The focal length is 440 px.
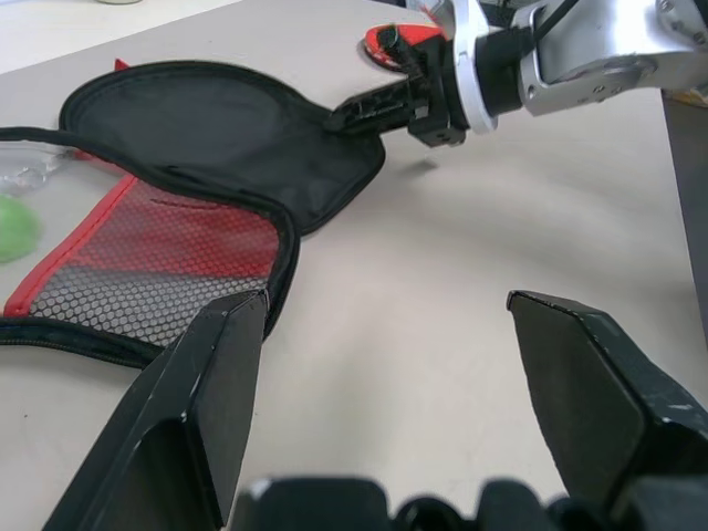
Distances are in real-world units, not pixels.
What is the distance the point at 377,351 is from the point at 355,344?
1.2 centimetres

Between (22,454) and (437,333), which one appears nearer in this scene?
(22,454)

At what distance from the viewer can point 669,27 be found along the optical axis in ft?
0.737

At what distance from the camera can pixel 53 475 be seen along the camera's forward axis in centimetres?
16.6

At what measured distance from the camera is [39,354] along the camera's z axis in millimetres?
200

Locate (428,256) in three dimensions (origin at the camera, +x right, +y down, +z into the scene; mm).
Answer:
(47, -7, 277)

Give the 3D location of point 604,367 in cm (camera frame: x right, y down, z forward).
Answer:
(3.9, 1.6, 6.7)

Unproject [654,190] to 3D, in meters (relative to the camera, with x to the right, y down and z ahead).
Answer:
(0.251, -0.063, 0.361)

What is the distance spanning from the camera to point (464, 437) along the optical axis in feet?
0.636

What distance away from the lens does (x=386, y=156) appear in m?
0.357

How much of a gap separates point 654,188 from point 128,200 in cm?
40.4

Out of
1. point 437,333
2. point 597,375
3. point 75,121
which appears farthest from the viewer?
point 75,121

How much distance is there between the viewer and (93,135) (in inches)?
12.50

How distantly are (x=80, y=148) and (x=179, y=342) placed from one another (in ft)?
0.956

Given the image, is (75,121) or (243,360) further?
(75,121)

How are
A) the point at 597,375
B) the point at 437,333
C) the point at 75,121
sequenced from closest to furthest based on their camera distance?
the point at 597,375 → the point at 437,333 → the point at 75,121

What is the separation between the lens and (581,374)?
7.3cm

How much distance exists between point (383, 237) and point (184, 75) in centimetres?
27.2

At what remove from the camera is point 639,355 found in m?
0.068

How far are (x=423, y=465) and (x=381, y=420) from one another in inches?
1.02

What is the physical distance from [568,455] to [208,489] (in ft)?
0.200

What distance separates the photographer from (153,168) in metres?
0.287
